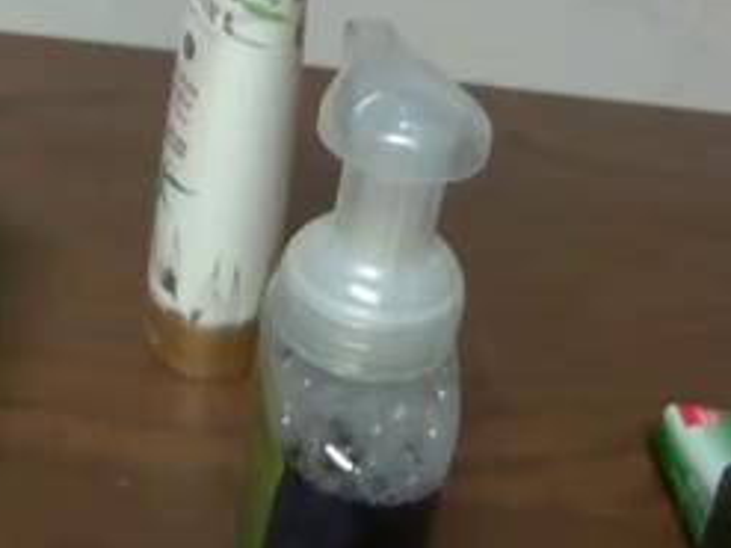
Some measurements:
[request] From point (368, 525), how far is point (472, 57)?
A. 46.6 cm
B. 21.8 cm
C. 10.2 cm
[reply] A. 46.6 cm
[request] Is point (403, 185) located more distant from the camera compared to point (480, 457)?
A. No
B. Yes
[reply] A. No
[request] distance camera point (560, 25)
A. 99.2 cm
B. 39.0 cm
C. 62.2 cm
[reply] C. 62.2 cm
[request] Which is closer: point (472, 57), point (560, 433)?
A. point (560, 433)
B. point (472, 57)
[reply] A. point (560, 433)
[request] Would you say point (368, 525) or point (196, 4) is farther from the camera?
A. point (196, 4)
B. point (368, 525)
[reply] A. point (196, 4)
